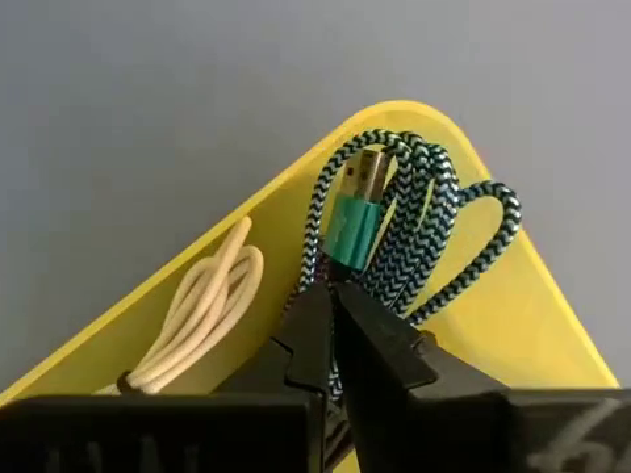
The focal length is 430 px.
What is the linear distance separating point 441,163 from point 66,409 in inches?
3.52

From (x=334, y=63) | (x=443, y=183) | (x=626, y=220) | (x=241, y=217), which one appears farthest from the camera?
(x=626, y=220)

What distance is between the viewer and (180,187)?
5.64 inches

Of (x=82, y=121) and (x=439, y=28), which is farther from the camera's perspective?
(x=439, y=28)

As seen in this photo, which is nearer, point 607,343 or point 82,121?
point 82,121

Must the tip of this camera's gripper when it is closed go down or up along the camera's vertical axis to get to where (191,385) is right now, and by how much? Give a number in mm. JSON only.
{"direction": "down", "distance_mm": 32}

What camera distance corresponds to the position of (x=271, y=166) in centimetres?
15.0

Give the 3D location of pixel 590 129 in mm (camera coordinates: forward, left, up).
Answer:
(177, -111, 43)

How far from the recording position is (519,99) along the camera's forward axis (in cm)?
16.9

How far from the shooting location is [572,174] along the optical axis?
177 millimetres

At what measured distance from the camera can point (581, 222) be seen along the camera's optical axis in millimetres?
180

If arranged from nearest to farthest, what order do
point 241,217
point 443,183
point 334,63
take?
point 443,183 → point 241,217 → point 334,63

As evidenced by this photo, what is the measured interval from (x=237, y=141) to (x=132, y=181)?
3.7 cm

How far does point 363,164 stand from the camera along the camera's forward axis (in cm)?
10.9

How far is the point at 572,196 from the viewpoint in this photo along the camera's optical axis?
178 millimetres

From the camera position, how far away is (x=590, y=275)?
184 mm

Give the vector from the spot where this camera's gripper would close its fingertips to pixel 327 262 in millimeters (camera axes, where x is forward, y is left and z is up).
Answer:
(2, 3, 12)

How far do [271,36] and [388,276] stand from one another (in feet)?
0.31

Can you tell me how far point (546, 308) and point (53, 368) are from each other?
147mm

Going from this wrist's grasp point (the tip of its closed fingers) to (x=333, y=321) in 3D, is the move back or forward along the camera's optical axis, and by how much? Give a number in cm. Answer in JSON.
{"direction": "back", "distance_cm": 2.0}

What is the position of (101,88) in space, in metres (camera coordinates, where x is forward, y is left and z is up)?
(0.136, 0.069, 0.048)

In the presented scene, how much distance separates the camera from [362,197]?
107 millimetres

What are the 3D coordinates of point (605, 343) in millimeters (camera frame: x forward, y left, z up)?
(189, -125, -46)

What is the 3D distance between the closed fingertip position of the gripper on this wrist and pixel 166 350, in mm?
55

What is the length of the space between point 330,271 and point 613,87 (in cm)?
15.1

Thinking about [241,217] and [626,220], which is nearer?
[241,217]
